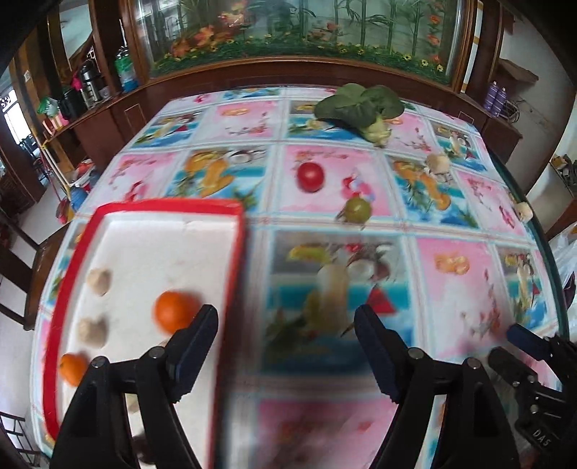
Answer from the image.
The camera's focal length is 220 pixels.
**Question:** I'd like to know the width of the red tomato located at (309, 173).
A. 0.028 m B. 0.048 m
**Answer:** A

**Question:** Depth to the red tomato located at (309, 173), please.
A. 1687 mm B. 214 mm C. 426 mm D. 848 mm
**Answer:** B

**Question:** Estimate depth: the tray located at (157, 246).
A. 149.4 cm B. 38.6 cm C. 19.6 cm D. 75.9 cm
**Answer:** C

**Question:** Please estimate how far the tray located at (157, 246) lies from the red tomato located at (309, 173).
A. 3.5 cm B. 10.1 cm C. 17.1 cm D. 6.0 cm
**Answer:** C

